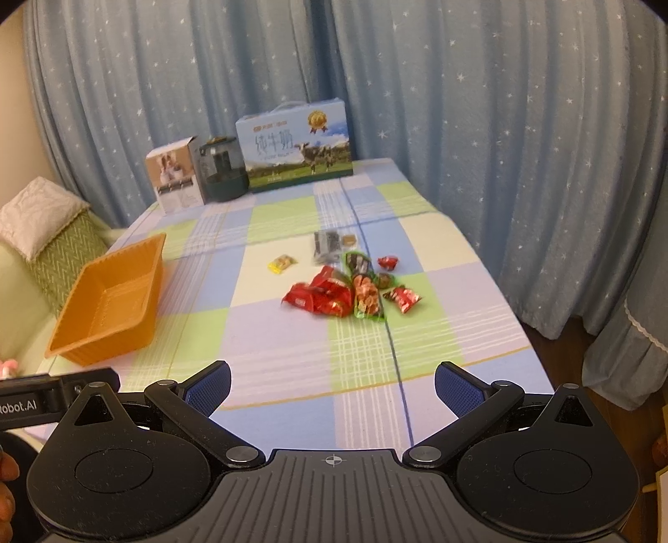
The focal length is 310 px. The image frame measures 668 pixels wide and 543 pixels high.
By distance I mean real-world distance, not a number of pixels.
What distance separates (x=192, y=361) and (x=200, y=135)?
3.096 feet

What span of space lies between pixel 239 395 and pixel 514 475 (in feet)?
1.096

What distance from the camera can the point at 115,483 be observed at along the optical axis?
0.129 feet

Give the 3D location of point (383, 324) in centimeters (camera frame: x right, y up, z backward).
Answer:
(6.4, -4.5, -39.0)

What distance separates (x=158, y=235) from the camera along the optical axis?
54.5 cm

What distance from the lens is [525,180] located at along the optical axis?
90.8cm

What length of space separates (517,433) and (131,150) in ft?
5.219

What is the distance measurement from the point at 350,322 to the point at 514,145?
2.910 feet

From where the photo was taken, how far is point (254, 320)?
42.5 cm

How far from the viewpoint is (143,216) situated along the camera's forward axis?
835mm

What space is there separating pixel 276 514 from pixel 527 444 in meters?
0.054

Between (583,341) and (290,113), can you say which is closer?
(290,113)

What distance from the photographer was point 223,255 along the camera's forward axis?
572 millimetres

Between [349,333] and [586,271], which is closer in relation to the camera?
[349,333]

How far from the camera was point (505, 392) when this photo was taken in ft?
0.254

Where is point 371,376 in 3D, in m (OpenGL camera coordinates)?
(0.043, -0.095, -0.333)

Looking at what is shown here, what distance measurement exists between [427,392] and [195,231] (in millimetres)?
607

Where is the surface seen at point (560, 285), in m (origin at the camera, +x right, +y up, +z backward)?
(0.905, 0.013, -1.006)

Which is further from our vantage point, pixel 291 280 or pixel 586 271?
pixel 586 271

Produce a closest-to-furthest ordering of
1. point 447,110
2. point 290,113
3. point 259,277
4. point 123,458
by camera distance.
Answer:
point 123,458, point 259,277, point 290,113, point 447,110

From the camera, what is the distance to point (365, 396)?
31.5 centimetres

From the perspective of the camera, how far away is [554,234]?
939 mm

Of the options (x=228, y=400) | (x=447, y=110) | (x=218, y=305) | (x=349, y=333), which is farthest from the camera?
(x=447, y=110)
